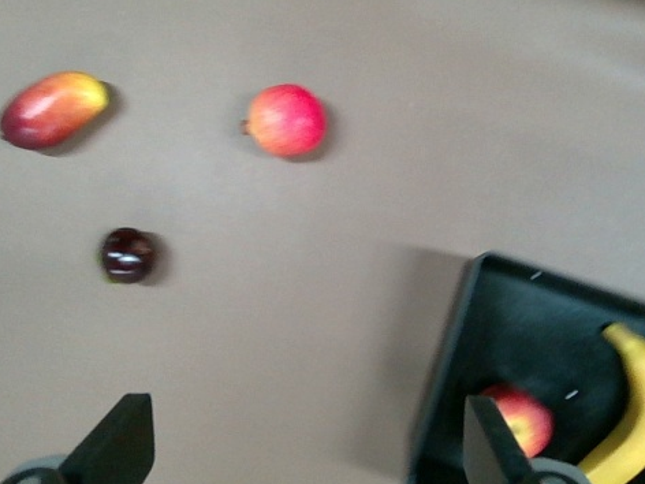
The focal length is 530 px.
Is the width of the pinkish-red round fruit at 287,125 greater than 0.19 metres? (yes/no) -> no
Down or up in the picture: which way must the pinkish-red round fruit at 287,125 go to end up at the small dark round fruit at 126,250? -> down
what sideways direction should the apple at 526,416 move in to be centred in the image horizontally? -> left
